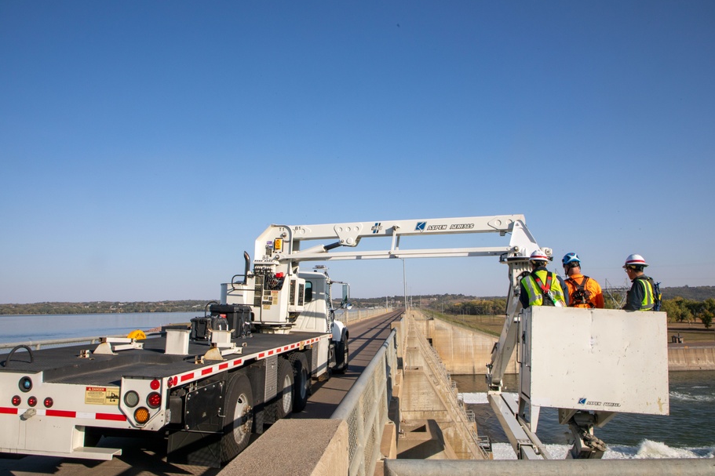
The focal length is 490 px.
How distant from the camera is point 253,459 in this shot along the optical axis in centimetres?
256

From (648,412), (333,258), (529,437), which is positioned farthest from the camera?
(333,258)

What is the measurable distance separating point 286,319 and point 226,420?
18.5ft

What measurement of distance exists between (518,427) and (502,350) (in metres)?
1.51

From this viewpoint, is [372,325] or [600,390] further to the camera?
[372,325]

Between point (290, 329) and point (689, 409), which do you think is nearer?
point (290, 329)

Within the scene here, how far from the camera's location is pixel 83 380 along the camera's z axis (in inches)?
196

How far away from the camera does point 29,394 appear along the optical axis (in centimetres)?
482

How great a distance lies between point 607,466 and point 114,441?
7.76m

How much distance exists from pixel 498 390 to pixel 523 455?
235 cm

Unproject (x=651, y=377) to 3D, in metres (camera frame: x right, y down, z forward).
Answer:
(3.05, 1.45, 5.12)

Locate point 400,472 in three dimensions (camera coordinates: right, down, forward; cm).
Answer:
(18, 100, 211)

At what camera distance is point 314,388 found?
1269 centimetres

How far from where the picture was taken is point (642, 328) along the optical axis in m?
5.18

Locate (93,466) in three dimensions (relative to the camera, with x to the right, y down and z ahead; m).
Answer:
(-3.35, 2.90, 6.30)

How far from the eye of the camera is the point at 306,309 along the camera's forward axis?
1357cm

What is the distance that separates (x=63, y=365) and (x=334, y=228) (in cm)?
766

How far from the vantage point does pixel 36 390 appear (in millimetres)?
4808

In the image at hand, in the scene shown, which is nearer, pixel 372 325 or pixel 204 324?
pixel 204 324

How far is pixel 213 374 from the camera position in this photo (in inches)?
231

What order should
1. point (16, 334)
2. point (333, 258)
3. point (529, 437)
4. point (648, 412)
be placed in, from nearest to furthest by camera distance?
point (648, 412) → point (529, 437) → point (333, 258) → point (16, 334)

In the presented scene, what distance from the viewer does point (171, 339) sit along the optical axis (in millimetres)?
6489

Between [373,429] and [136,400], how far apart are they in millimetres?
2434
